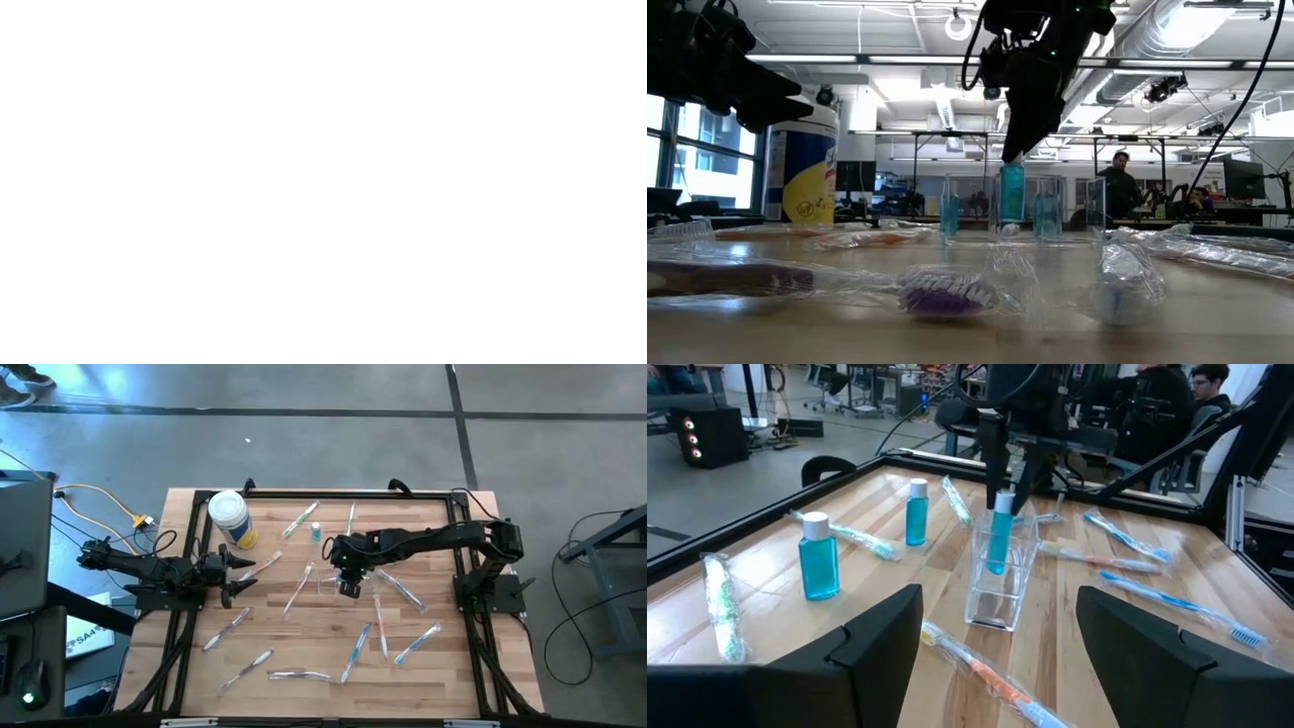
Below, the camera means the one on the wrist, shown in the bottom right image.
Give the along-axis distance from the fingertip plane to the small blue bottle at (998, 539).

Roughly 9.2in.

